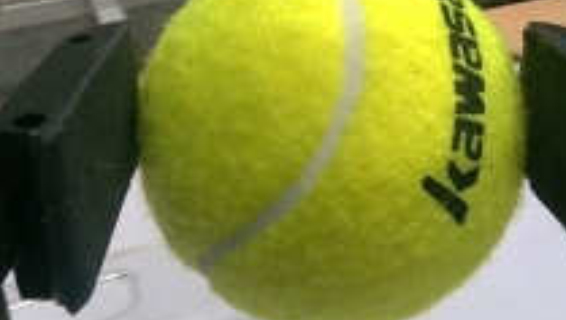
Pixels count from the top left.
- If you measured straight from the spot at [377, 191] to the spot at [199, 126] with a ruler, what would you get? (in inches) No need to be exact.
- 1 inch
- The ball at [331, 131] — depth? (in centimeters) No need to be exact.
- 7 centimeters
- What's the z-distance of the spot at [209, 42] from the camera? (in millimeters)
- 74 millimeters
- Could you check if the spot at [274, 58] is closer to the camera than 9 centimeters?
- yes
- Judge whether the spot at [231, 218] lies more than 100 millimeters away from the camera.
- no
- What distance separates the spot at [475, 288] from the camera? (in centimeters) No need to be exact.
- 31 centimeters
